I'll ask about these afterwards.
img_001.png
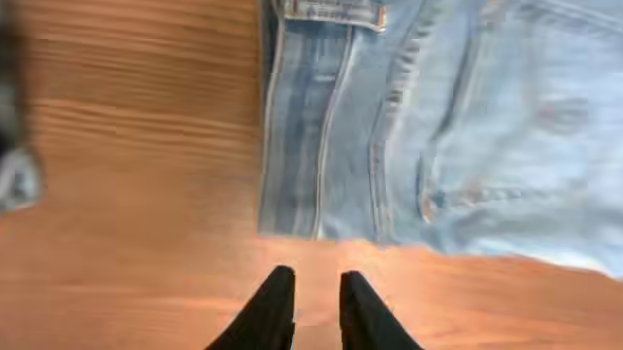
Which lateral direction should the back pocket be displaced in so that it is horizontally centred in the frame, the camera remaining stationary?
left

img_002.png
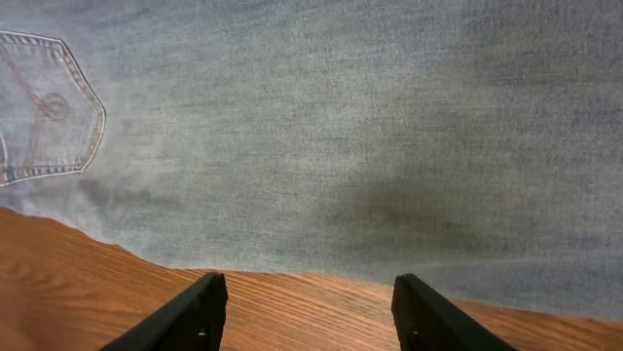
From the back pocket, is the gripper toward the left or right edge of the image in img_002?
right

